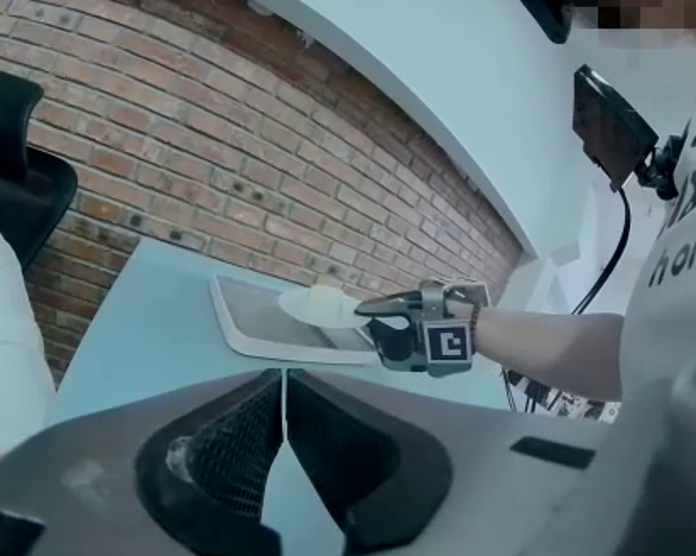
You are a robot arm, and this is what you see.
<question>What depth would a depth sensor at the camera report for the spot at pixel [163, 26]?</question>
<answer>roughly 0.324 m</answer>
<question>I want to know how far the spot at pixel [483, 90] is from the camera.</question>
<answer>roughly 0.835 m</answer>
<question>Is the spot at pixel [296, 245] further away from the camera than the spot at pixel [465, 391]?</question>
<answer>yes</answer>
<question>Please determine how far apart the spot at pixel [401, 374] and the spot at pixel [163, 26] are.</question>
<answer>roughly 0.987 m</answer>
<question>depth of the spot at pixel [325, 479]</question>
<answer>roughly 0.088 m</answer>
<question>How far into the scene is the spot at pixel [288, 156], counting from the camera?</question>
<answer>roughly 0.645 m</answer>
